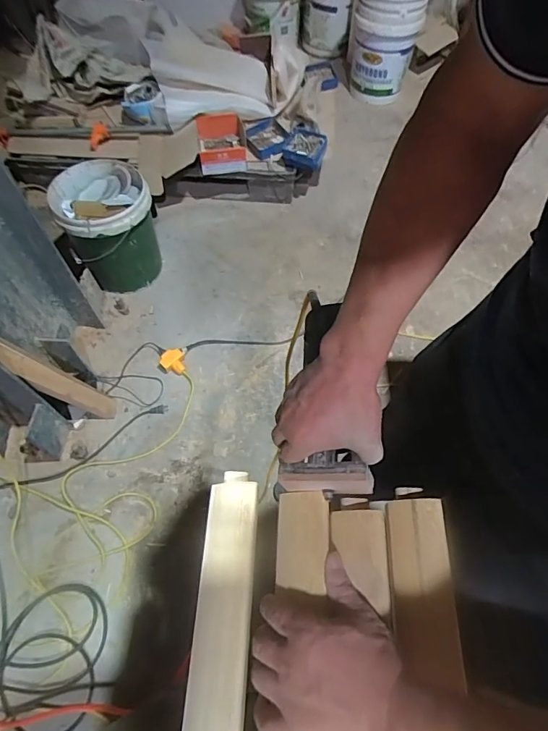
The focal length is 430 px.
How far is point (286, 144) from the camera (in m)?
1.641
